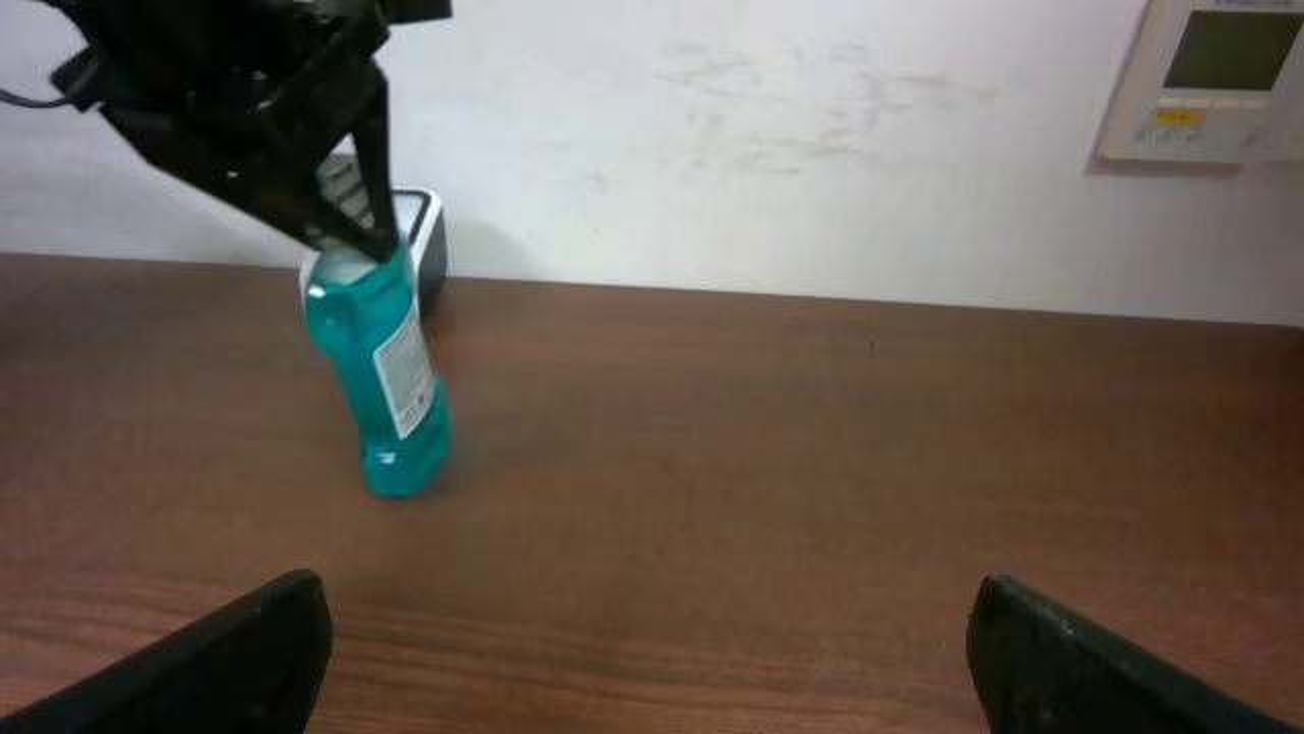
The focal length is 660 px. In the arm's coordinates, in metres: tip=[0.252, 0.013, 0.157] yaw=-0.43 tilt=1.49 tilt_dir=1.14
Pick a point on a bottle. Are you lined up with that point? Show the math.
Bottle: pixel (359, 294)
Where the gripper would land, going straight down: below the image
Offset right in the image ≈ -0.126 m
Offset up in the image ≈ 0.200 m
Image right, in the arm's axes = (cos(yaw), sin(yaw)) = (cos(-0.43), sin(-0.43)) = (0.909, -0.417)
Image up, in the arm's axes = (-sin(yaw), cos(yaw)) = (0.417, 0.909)
Move = offset right × image right + offset up × image up = -0.126 × (0.909, -0.417) + 0.200 × (0.417, 0.909) = (-0.031, 0.234) m
New position = tip + move = (0.252, 0.013) + (-0.031, 0.234) = (0.221, 0.247) m
Distance to move = √((-0.031)² + 0.234²) = 0.236 m
Lined up (within 0.02 m)? 0.236 ≥ 0.02, so no
